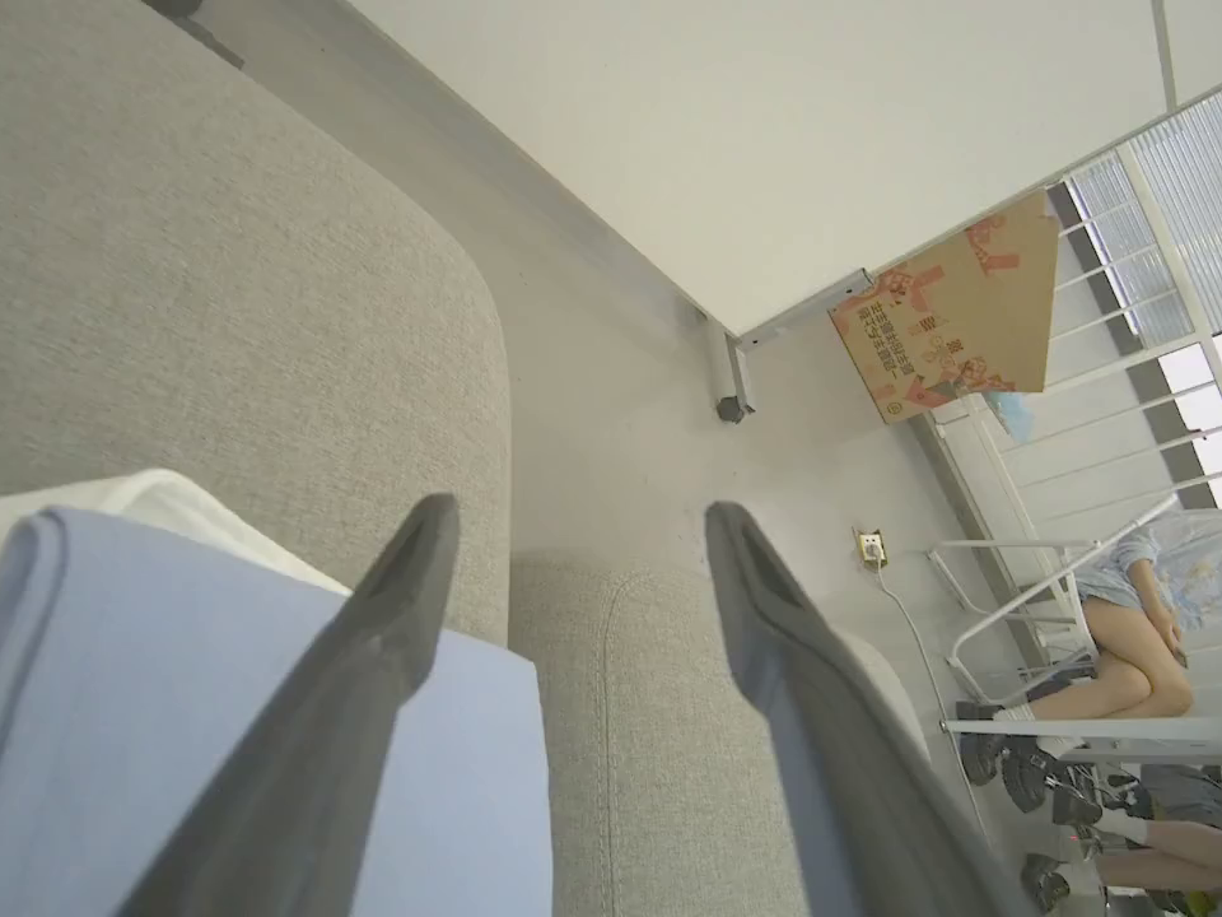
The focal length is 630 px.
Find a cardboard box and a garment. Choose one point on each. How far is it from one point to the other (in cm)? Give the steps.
Cardboard box: pixel (946, 329), depth ≈ 203.3 cm
Garment: pixel (1189, 539), depth ≈ 169.1 cm
Gap across the image ≈ 80.9 cm
Depth gap = 203.3 - 169.1 = 34.2 cm
Distance = √(gap across the image² + depth gap²) = √(80.9² + 34.2²) = 87.8 cm
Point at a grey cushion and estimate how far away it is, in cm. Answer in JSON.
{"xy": [92, 282], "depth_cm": 20.0}
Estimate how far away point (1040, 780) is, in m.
1.706
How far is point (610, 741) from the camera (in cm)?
34.5
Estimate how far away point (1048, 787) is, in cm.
169.8
